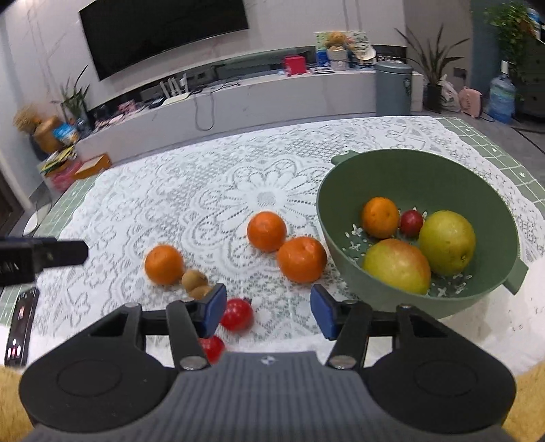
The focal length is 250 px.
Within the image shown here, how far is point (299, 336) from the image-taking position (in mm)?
212

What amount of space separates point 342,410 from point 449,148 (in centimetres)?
53.3

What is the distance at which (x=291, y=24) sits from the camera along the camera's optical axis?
1356 millimetres

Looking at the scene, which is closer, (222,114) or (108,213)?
(108,213)

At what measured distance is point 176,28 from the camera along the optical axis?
1.252 meters

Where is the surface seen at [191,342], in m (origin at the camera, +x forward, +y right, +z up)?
(0.067, -0.023, -0.033)

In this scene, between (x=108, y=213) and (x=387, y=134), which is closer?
(x=108, y=213)

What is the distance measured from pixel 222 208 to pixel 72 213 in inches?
16.11

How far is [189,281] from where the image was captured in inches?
9.92

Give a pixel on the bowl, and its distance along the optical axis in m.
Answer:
(341, 190), 0.256 m

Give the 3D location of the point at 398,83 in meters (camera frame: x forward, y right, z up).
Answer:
(1.212, 0.783, 0.878)

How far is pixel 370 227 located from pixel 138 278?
285 mm

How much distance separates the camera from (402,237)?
10.54 inches

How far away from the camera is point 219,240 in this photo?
31.7 cm

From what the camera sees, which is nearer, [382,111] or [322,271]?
[322,271]

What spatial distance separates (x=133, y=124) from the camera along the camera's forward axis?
1570 millimetres

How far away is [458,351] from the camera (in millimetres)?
49

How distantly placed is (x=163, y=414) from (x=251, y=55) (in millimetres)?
2016
